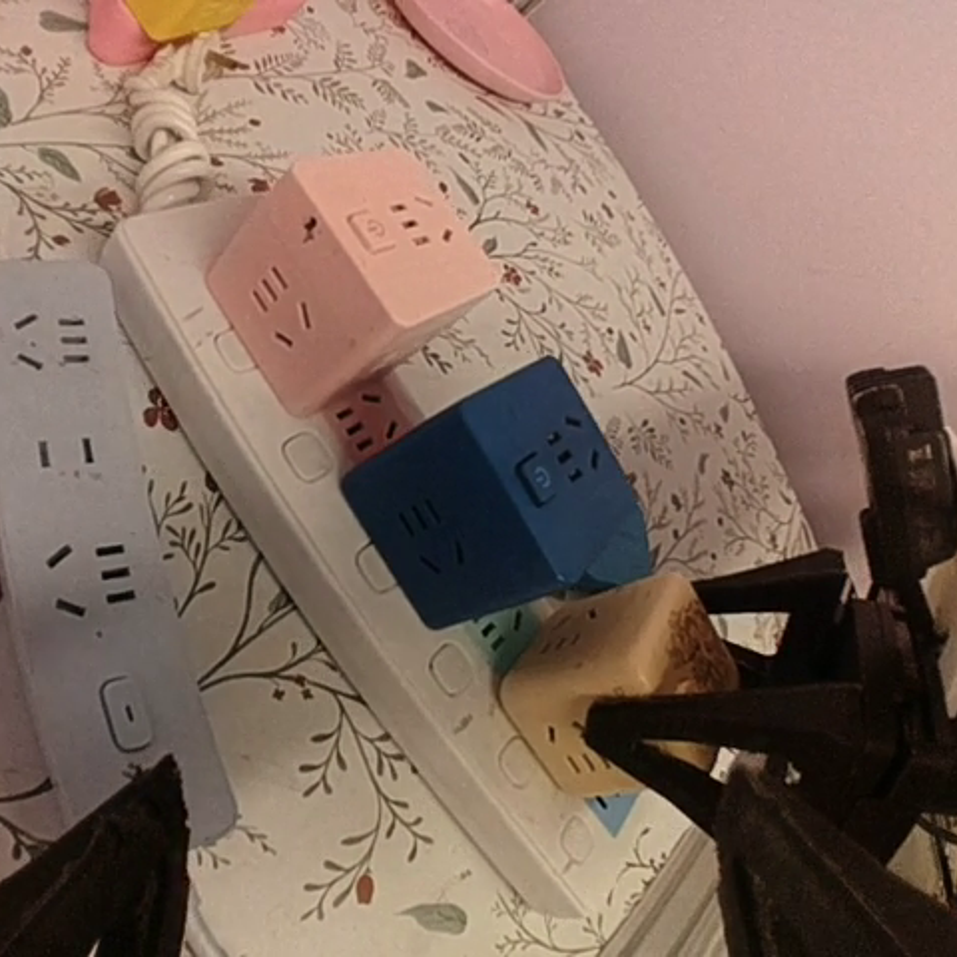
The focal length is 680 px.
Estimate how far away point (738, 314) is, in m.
0.647
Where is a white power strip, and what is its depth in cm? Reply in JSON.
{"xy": [561, 846], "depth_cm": 21.6}
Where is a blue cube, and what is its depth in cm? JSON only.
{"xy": [489, 509], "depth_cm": 18.2}
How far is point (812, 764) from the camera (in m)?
0.154
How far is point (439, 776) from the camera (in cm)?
21.6
